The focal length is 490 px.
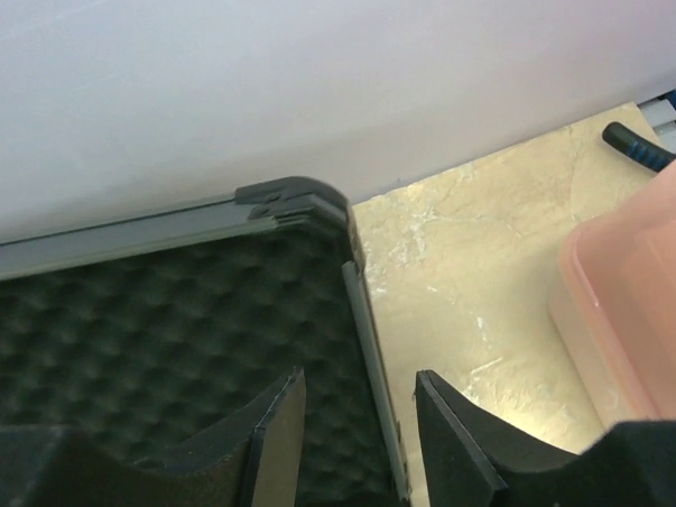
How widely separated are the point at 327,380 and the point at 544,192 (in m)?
0.249

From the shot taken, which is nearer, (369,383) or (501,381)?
(369,383)

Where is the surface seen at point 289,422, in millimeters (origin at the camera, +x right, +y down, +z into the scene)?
(-10, 37, 108)

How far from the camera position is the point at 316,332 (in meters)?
0.235

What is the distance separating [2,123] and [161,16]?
0.094m

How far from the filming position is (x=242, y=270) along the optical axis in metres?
0.217

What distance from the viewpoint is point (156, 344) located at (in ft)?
0.796

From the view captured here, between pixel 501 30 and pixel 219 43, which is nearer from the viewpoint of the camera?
pixel 219 43

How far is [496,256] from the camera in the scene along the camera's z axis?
14.85 inches

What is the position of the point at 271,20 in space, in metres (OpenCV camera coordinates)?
(-0.030, -0.108, 0.227)

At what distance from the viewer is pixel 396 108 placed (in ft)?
1.037

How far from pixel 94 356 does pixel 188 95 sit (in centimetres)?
13.9

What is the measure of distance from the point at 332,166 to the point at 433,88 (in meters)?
0.091

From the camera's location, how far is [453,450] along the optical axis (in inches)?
3.19

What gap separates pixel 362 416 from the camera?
261mm

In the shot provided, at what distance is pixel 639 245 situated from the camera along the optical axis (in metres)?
0.193

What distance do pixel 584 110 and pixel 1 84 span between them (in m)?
0.393

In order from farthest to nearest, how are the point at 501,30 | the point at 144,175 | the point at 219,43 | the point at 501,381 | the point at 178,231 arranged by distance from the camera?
the point at 501,381, the point at 144,175, the point at 501,30, the point at 219,43, the point at 178,231

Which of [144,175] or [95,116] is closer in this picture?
[95,116]

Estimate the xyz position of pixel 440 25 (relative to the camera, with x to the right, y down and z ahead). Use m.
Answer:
(0.055, -0.123, 0.260)

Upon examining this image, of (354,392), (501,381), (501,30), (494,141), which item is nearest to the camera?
(354,392)

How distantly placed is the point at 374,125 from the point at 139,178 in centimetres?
15.2

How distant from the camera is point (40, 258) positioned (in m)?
0.201
